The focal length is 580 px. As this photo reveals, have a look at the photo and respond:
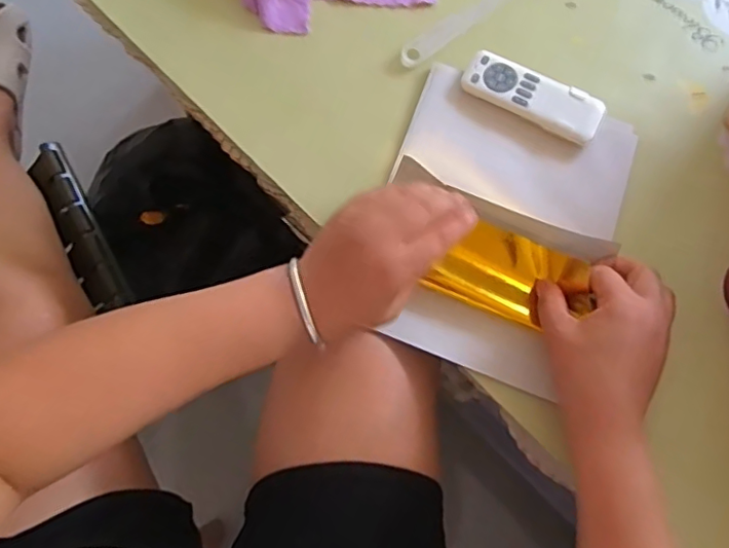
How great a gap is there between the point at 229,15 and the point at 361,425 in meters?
0.398

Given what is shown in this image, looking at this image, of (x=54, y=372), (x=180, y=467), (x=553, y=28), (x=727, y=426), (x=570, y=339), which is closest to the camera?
(x=54, y=372)

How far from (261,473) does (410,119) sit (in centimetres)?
32.0

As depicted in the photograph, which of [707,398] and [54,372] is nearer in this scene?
[54,372]

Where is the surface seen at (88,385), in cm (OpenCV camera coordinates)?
(-16.0, 6.1, 36.1)

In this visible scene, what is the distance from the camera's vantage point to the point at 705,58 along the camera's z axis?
1.717 ft

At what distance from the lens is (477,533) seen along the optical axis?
127.5 centimetres

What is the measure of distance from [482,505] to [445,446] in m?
0.136

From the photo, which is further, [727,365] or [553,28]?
[553,28]

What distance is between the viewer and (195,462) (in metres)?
1.202

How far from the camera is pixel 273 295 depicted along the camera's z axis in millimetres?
409

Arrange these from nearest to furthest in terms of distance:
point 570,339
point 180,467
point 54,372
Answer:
1. point 54,372
2. point 570,339
3. point 180,467

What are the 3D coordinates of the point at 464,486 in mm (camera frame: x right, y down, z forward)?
(217, 441, 1323)

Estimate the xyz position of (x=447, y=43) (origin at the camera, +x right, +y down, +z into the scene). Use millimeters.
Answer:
(78, -217, 518)

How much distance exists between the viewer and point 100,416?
1.211ft

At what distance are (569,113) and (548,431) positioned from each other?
258mm

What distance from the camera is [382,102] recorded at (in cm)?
51.6

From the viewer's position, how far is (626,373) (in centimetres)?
38.8

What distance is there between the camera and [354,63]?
52.7 centimetres

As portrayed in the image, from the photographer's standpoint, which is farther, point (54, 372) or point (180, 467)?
point (180, 467)

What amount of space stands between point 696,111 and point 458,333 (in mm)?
309

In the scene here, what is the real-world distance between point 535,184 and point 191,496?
97.9cm

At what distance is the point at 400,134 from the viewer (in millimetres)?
506
